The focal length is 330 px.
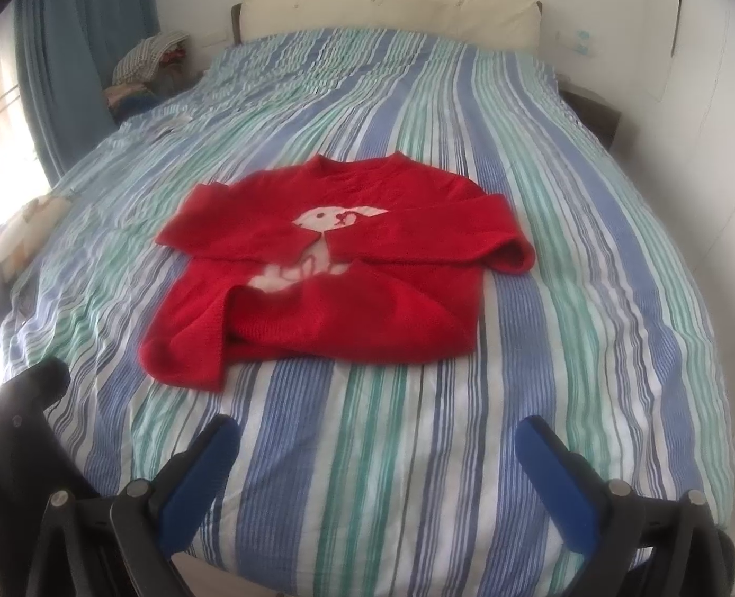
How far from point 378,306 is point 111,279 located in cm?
39.9

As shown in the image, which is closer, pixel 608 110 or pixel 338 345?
pixel 338 345

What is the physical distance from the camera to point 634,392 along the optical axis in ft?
0.782

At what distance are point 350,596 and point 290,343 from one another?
0.220 m

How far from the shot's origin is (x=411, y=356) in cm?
27.1

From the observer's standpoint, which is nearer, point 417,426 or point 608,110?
point 417,426

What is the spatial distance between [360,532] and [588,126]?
180.5cm

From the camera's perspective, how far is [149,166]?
62.5 centimetres

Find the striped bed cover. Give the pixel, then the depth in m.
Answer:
(556, 330), 0.289 m

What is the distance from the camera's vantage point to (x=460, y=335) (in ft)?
0.885

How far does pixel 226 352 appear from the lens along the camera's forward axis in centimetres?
27.4

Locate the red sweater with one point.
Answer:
(339, 272)

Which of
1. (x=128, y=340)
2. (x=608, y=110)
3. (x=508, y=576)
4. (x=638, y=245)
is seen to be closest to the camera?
(x=508, y=576)

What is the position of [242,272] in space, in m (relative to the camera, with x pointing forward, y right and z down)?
(0.354, -0.143, -0.031)

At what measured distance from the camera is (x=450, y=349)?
27.1cm

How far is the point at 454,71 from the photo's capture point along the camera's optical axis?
1.034 m

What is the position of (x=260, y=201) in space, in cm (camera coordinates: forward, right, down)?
(44.9, -15.7, -14.5)

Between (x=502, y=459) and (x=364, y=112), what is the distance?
2.381ft

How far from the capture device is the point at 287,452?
0.764 feet
